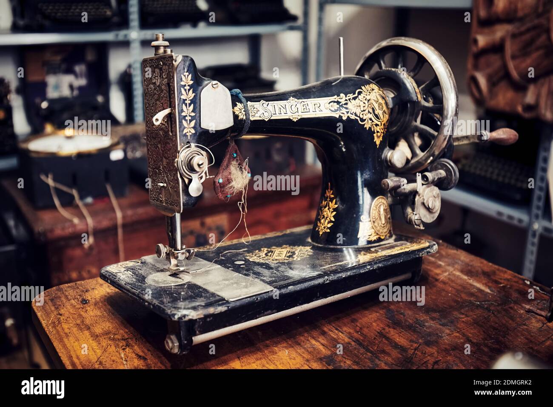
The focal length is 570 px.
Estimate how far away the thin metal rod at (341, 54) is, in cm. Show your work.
Edges: (341, 36), (341, 76)
Physical size ≈ 10.6 cm
Size in the image = 76 - 36 = 40 px
Distance from the camera = focal length * physical size / size in the image = 570 * 10.6 / 40 = 151.1 cm
